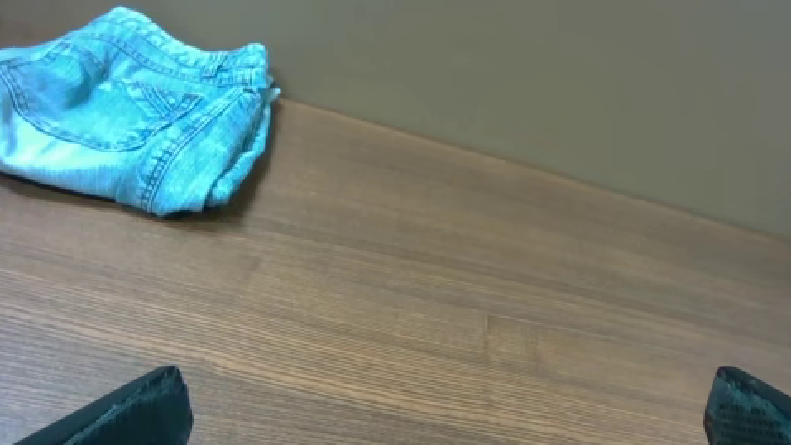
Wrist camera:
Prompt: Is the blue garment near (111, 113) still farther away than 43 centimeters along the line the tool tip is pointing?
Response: No.

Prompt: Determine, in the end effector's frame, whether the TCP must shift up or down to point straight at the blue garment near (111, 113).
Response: down

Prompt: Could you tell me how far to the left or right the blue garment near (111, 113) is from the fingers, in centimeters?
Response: left 27.0

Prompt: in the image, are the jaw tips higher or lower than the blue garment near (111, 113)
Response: Lower.

